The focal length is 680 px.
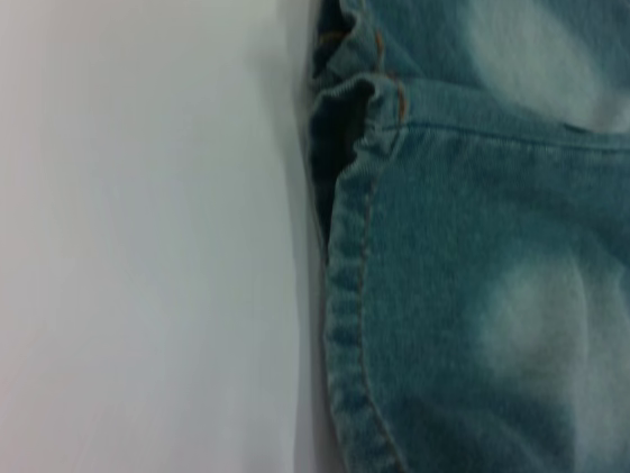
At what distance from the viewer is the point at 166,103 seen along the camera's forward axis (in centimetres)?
18.9

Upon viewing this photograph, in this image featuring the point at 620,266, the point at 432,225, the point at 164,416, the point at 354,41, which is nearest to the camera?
the point at 164,416

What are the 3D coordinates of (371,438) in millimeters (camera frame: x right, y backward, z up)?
(17, -208, -62)

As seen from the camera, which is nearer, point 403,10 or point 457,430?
point 457,430

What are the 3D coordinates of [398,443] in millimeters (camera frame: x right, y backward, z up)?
(26, -214, -65)

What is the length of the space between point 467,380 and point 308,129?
0.110m

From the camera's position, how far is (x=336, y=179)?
22.4cm

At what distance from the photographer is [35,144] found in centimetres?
16.1

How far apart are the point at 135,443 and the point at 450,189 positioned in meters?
0.153

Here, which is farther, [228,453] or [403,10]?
[403,10]

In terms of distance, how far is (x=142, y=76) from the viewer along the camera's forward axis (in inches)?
7.28

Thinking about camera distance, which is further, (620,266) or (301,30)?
(620,266)

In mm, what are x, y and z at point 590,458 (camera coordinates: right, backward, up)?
(122, -306, -99)

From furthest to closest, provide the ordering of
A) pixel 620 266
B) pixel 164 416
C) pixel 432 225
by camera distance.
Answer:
1. pixel 620 266
2. pixel 432 225
3. pixel 164 416

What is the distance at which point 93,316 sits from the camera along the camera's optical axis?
0.535 ft

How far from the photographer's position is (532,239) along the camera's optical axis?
0.308 m

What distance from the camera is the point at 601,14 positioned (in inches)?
16.30

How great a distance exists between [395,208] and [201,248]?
7.9 cm

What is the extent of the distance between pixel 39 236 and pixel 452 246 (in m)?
0.158

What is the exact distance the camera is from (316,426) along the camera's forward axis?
205 millimetres

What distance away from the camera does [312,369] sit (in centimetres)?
20.8

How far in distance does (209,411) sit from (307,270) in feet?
0.182

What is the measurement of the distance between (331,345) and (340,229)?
0.120 ft
